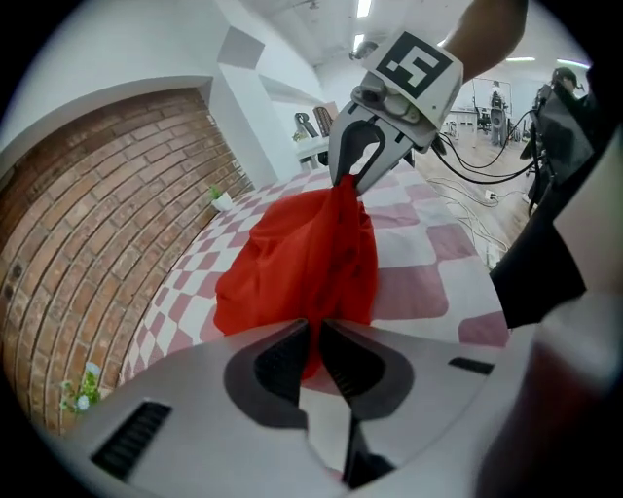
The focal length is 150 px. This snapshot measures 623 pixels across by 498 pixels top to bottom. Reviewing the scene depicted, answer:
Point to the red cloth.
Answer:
(302, 262)

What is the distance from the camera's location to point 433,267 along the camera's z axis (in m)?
0.148

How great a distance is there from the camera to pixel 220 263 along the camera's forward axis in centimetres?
31.8

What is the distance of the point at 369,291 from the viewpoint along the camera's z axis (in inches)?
6.10

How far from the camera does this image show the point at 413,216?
21.4 cm

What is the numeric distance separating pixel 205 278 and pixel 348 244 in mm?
329

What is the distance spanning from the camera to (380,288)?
0.522 ft

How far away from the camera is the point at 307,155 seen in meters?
1.143

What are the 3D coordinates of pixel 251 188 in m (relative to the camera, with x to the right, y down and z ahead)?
(-0.402, -0.395, 0.881)

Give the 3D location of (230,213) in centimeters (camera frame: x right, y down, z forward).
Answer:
(-34.3, -14.6, 55.4)

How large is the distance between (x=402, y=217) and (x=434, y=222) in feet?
0.171

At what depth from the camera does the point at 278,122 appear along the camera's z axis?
33.52 inches

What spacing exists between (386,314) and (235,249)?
339 millimetres

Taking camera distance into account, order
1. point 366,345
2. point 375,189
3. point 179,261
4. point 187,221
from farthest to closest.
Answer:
point 187,221, point 179,261, point 375,189, point 366,345

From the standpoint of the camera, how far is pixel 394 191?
27.7 centimetres

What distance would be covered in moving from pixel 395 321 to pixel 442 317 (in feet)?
0.161

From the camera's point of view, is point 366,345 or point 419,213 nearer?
point 366,345

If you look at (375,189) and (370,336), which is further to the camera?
(375,189)
